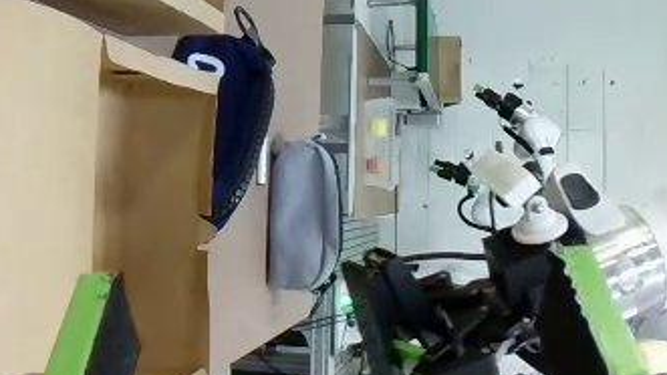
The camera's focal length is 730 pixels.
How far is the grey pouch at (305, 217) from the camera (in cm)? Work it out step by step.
Actual size ≈ 20.8 cm
Edges: (305, 142), (305, 289)
Size in the image = 289 - 142 = 147 px
Distance from the camera = focal length · actual size / size in the image = 730 · 20.8 / 147 = 103.3 cm
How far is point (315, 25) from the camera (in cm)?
122.7
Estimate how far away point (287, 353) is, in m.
2.20
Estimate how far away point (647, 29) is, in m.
3.38
